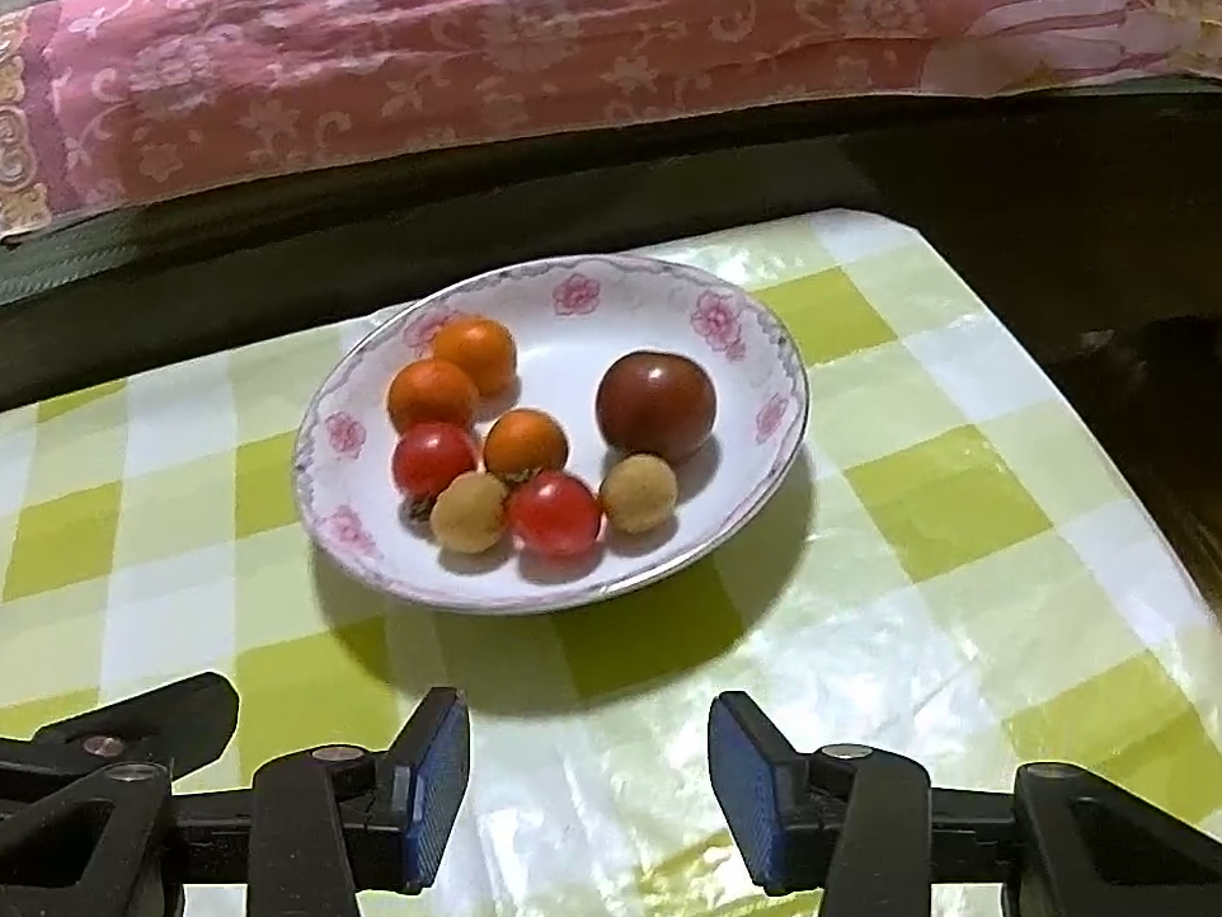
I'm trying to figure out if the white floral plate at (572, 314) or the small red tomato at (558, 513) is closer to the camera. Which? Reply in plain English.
Between the white floral plate at (572, 314) and the small red tomato at (558, 513), the lens is nearest to the small red tomato.
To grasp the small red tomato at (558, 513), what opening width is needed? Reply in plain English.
The small red tomato at (558, 513) is approximately 2.9 centimetres in width.
